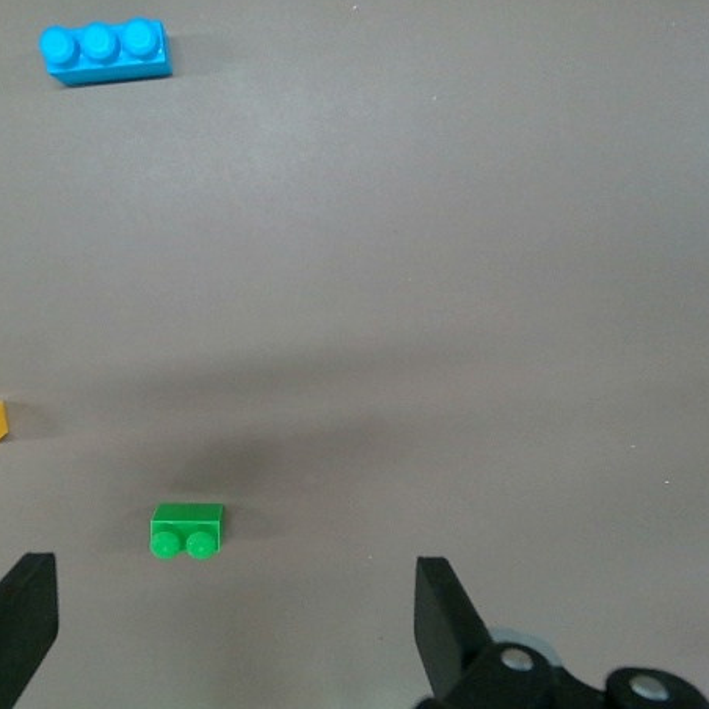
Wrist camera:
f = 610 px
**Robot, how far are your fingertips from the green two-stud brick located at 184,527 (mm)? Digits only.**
402

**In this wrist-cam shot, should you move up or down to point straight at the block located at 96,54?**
up

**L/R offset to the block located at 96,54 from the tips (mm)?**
130 to the left

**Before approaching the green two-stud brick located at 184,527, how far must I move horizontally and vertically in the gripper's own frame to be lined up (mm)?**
74 to the left, 140 down

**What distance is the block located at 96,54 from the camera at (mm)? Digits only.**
465

